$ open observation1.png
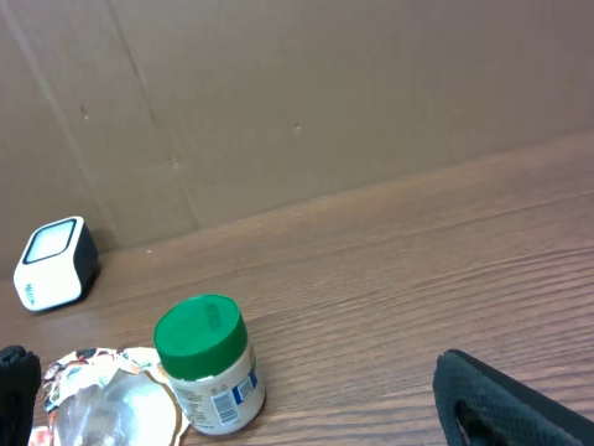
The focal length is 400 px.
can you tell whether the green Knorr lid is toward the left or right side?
Left
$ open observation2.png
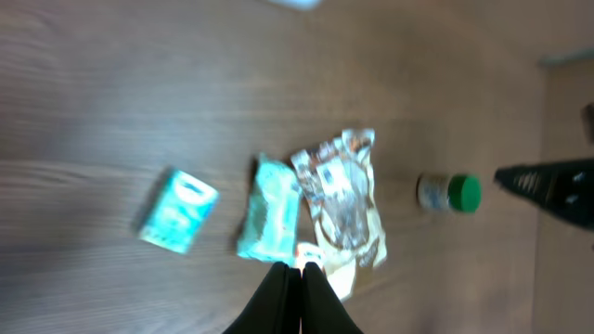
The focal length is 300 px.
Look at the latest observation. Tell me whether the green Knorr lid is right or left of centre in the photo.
Right
